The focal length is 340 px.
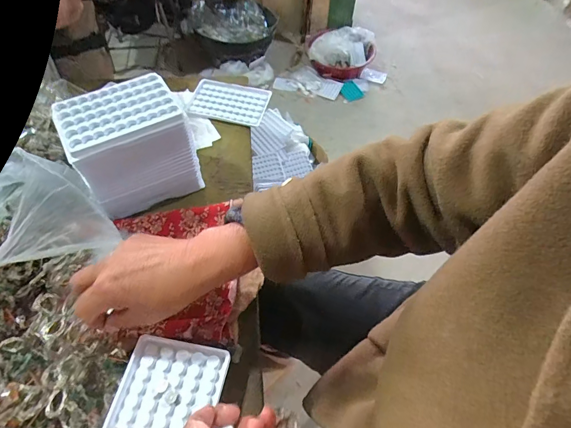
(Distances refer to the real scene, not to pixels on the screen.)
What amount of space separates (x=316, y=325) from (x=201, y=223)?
19.5 centimetres

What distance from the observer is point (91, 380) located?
0.343 metres

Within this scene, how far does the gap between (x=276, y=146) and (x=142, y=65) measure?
1123 mm

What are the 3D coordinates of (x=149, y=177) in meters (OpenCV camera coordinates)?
(-0.169, -0.045, 0.425)

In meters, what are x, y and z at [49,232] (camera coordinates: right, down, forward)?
(-0.249, 0.020, 0.363)

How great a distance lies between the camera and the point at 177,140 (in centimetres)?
40.1

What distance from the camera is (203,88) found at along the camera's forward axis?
0.602 metres

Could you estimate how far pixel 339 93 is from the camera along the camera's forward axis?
175.0 centimetres

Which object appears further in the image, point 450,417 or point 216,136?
point 216,136

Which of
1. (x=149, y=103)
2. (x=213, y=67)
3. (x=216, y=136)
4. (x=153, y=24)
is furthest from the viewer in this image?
(x=213, y=67)

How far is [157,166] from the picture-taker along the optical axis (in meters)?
0.419

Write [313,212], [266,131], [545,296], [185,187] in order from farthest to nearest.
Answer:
1. [266,131]
2. [185,187]
3. [313,212]
4. [545,296]

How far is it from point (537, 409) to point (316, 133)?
1.675 meters

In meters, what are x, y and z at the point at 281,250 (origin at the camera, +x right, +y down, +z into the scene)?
(-0.004, 0.032, 0.298)

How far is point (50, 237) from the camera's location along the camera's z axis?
1.199 ft

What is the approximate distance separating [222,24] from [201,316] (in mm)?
1688

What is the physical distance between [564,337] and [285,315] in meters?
0.332

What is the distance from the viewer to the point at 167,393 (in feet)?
1.059

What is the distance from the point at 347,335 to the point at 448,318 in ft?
0.757

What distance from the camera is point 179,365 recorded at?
0.339 metres

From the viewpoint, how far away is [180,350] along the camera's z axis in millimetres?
345

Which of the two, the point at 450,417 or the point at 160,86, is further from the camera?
the point at 160,86

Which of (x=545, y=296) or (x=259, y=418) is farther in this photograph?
(x=259, y=418)
